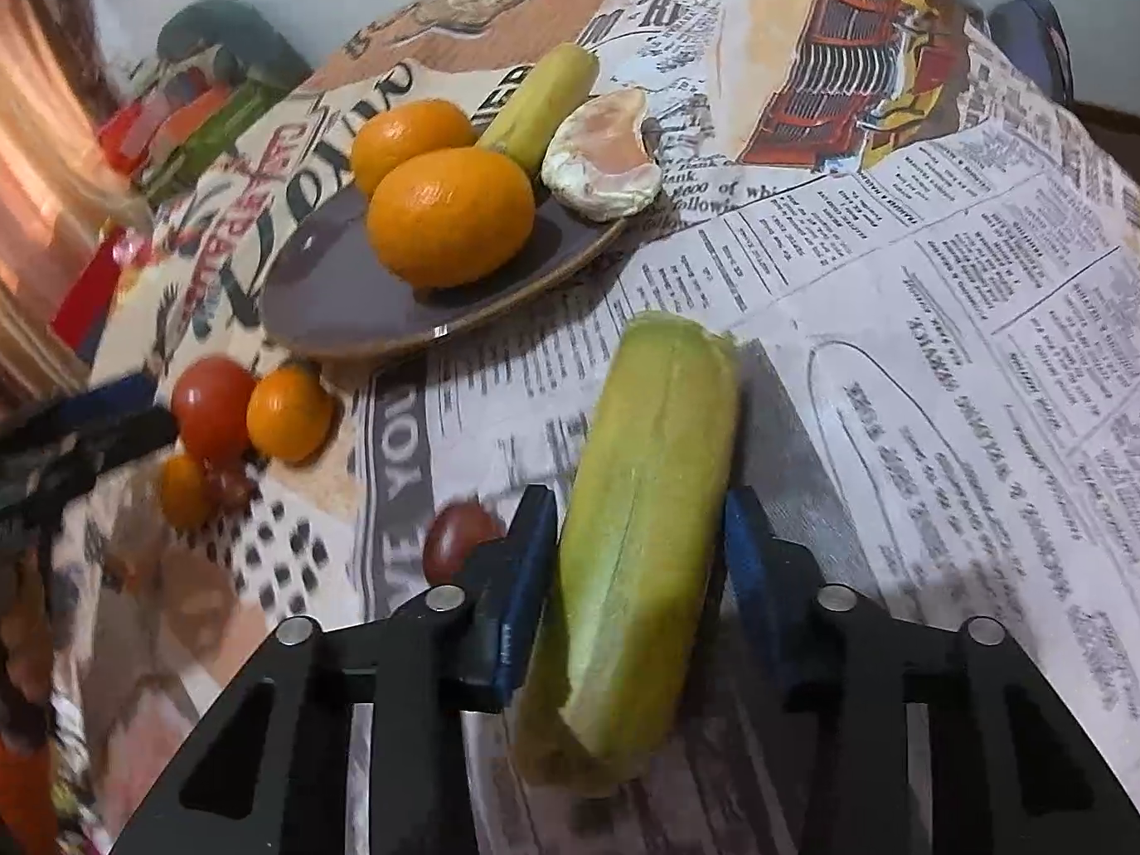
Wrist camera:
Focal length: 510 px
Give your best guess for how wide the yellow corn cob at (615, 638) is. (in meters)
0.030
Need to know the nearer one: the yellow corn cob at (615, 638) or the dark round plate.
yellow corn cob
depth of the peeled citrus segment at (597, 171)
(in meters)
0.182
